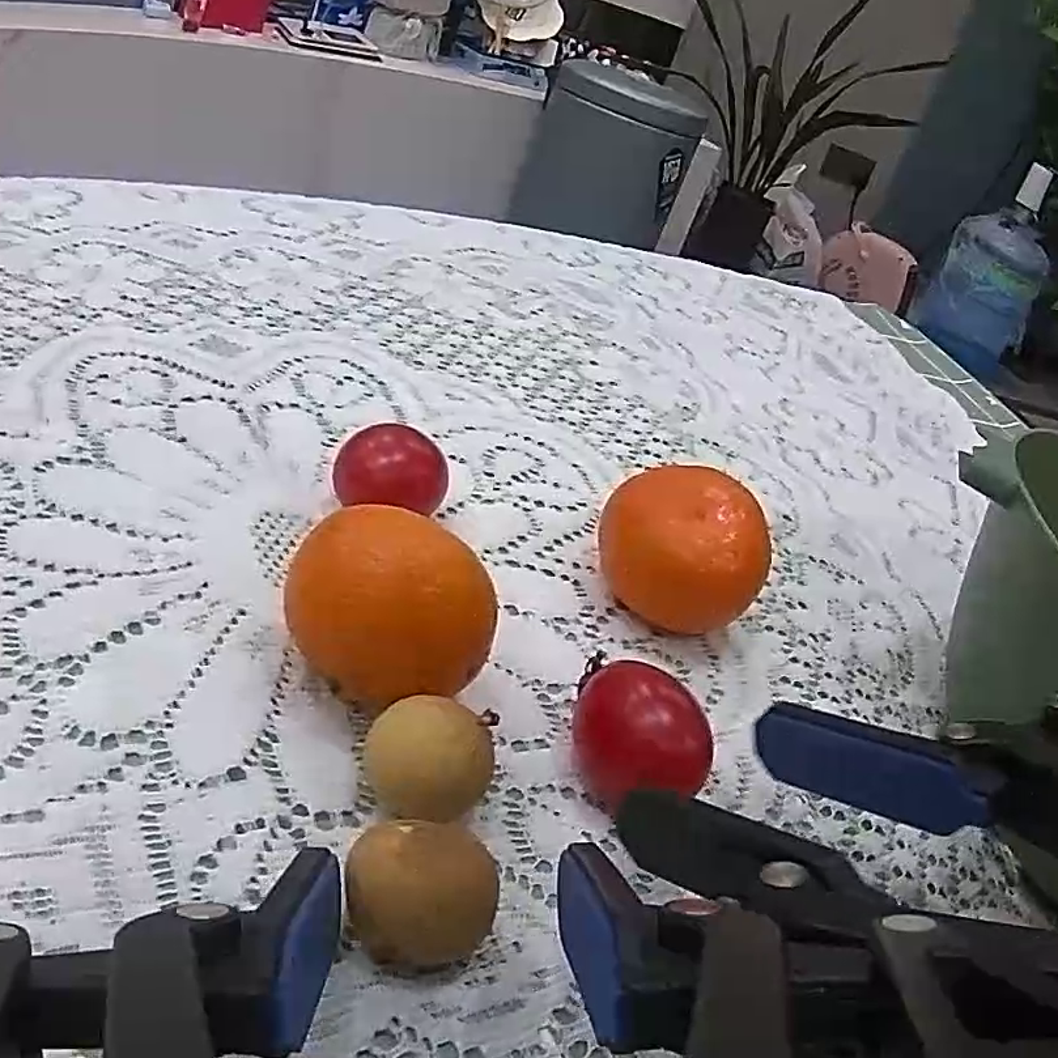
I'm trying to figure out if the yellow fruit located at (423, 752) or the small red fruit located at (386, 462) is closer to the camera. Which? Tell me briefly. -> Should be the yellow fruit.
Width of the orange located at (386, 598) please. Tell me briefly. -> Just about 1.8 inches.
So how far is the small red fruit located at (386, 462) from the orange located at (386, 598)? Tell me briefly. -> I get 2.8 inches.
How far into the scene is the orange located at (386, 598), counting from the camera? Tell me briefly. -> I'd estimate 7.6 inches.
